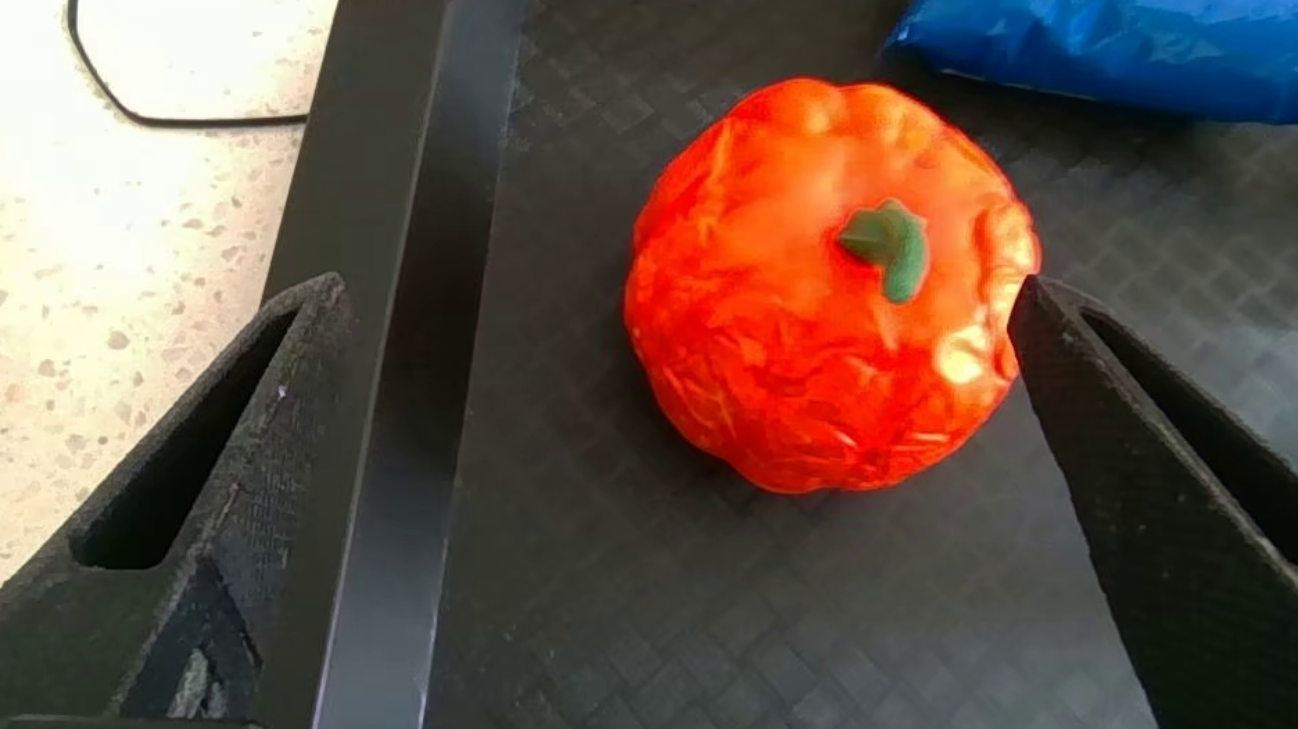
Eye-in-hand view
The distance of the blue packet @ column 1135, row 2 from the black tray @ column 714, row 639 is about 0.18 meters.
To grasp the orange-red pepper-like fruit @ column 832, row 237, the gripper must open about 0.08 meters.
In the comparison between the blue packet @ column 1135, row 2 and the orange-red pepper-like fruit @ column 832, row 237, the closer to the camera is the orange-red pepper-like fruit.
